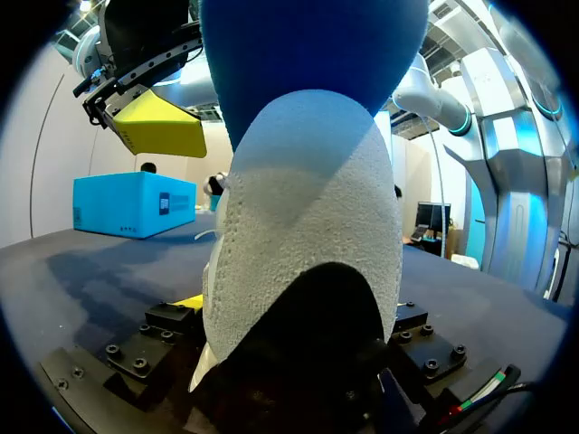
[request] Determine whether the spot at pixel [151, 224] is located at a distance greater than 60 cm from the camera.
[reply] no
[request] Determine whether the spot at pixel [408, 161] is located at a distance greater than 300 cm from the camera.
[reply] no
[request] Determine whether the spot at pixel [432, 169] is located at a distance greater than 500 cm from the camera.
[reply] no
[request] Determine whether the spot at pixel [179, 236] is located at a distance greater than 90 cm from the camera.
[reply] no
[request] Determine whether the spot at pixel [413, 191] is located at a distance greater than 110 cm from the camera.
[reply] yes
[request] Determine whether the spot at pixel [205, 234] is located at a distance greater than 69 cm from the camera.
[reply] no
